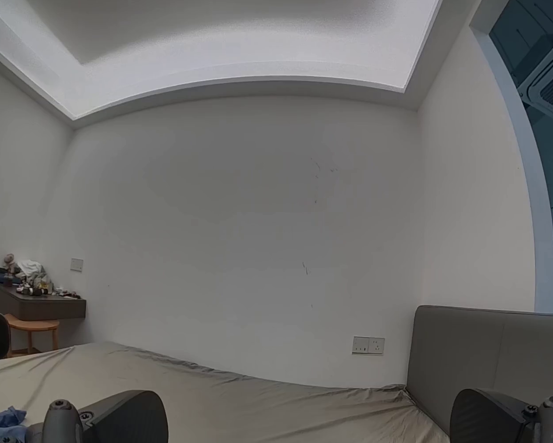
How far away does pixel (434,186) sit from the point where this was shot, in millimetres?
The camera is 1236 mm from pixel (434,186).
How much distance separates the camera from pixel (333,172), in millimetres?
1480 mm from the camera.
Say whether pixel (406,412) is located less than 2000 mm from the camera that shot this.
yes
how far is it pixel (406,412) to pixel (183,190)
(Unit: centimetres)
The distance is about 177.4 cm.
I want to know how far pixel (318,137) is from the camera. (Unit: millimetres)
That's 1567 mm.
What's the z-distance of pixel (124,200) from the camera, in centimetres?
It's 167.5 cm away.
